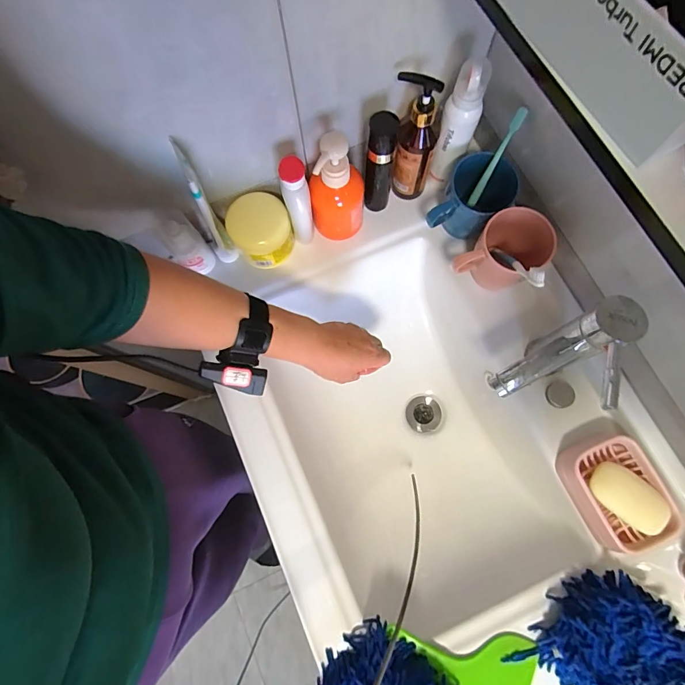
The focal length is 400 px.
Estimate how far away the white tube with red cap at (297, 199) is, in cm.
51.7
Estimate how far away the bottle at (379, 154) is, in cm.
53.3
